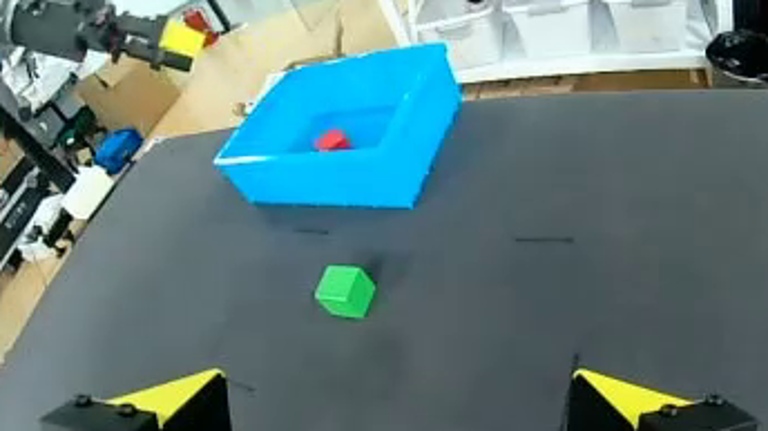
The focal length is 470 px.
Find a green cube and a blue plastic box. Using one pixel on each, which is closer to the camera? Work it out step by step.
Green cube: at (347, 289), depth ≈ 34.5 cm
Blue plastic box: at (269, 166), depth ≈ 44.3 cm
Comparison: 34.5 < 44.3
Answer: green cube
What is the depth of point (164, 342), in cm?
42.1
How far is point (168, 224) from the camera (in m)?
0.572
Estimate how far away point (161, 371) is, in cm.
39.5
